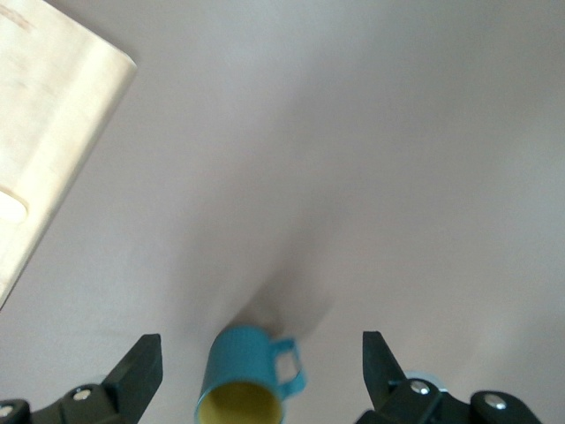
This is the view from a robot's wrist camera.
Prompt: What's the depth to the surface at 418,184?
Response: around 15.2in

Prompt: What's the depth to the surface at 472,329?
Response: around 17.1in

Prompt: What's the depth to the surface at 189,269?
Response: around 14.9in

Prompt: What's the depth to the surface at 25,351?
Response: around 14.9in

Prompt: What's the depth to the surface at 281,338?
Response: around 16.1in

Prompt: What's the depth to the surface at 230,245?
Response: around 14.9in

